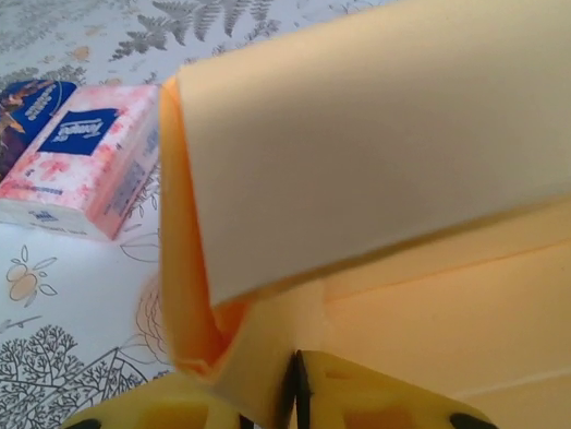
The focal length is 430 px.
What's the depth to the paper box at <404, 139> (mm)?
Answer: 56 mm.
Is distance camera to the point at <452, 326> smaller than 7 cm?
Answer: No.
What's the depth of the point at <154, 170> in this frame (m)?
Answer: 0.199 m.
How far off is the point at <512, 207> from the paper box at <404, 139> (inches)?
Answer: 0.6 in.
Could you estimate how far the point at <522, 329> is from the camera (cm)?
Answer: 13.6 cm.
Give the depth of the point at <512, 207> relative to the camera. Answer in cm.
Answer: 5.2 cm.
